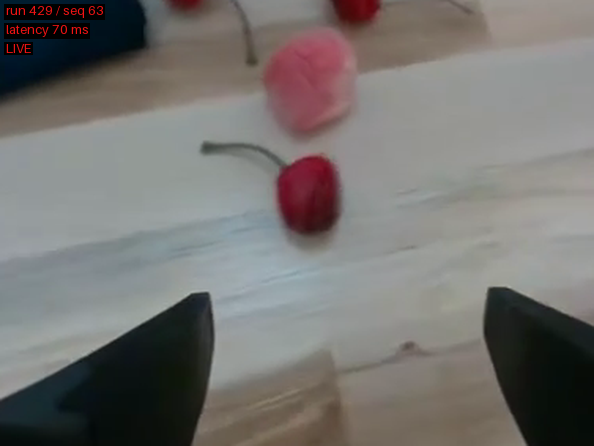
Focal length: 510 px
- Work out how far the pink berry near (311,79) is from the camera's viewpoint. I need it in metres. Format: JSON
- {"estimate_m": 0.156}
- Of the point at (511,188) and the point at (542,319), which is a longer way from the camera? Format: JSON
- {"estimate": "point at (511,188)"}
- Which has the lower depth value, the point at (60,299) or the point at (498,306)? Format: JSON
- {"estimate": "point at (498,306)"}
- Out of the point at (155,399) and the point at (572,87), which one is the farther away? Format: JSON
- {"estimate": "point at (572,87)"}
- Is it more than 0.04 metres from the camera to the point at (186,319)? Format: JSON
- {"estimate": true}
